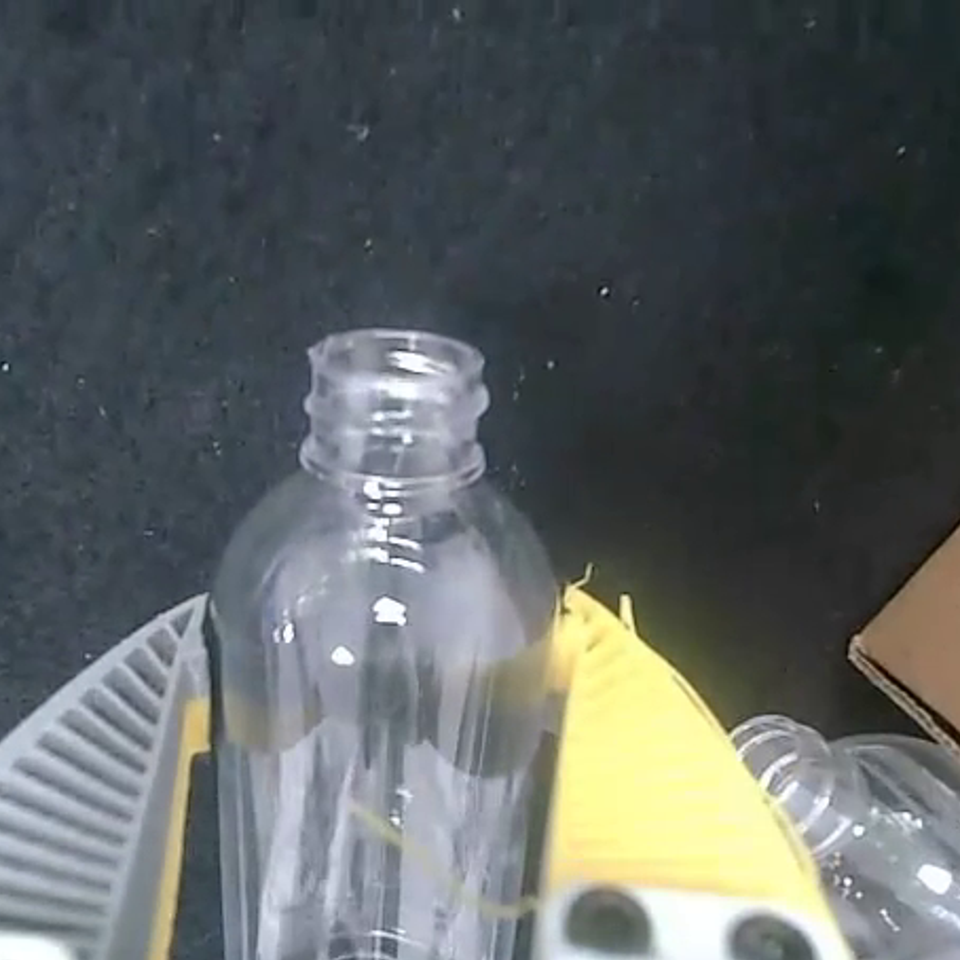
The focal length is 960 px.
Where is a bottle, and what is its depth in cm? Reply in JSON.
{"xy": [388, 597], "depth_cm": 11.1}
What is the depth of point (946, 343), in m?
0.143
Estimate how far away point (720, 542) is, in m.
0.151
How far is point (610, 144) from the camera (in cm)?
13.1
